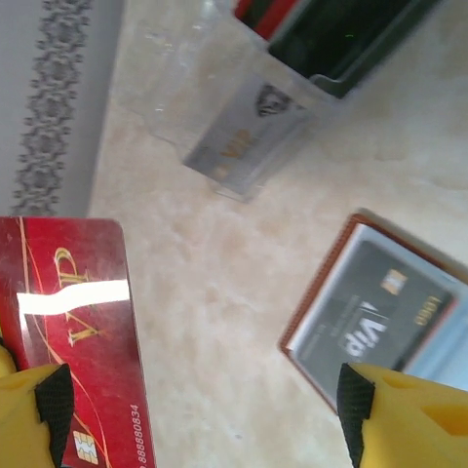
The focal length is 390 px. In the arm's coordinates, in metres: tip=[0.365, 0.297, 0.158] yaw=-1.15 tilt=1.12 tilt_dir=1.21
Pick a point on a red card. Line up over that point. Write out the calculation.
Red card: pixel (67, 322)
Going straight down, the gripper lands at: (456, 356)
Gap right in the image ≈ -0.032 m
Gap up in the image ≈ 0.015 m
Image right, in the arm's axes = (cos(yaw), sin(yaw)) = (cos(-1.15), sin(-1.15)) = (0.408, -0.913)
Image up, in the arm's axes = (-sin(yaw), cos(yaw)) = (0.913, 0.408)
Move = gap right × image right + gap up × image up = -0.032 × (0.408, -0.913) + 0.015 × (0.913, 0.408) = (0.001, 0.035) m
Goal = tip + move = (0.365, 0.297) + (0.001, 0.035) = (0.366, 0.332) m
Length of the move = √(0.001² + 0.035²) = 0.035 m
Lined up before moving (within 0.02 m)? 0.035 ≥ 0.02, so no
